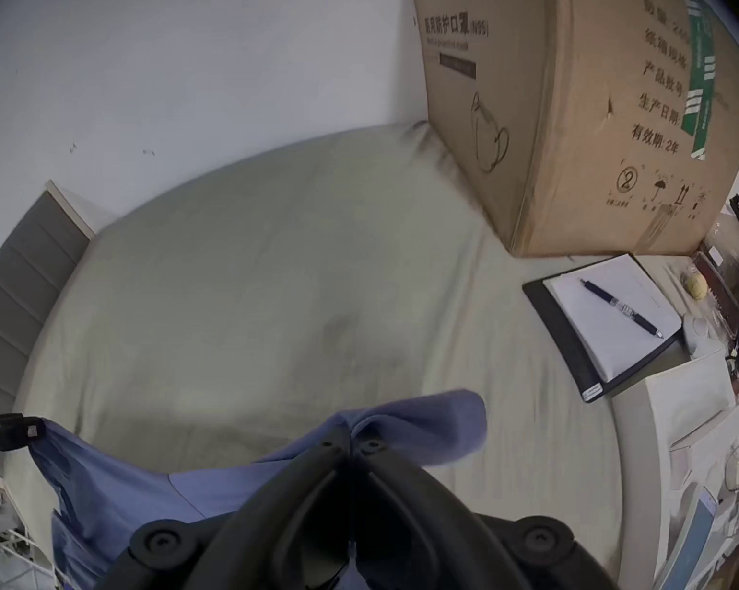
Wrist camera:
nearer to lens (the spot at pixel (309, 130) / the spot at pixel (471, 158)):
spot at pixel (471, 158)
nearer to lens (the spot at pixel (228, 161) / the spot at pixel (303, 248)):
spot at pixel (303, 248)
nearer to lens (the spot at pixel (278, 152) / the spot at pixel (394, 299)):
spot at pixel (394, 299)
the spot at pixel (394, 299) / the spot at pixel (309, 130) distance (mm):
682
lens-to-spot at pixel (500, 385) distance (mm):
251
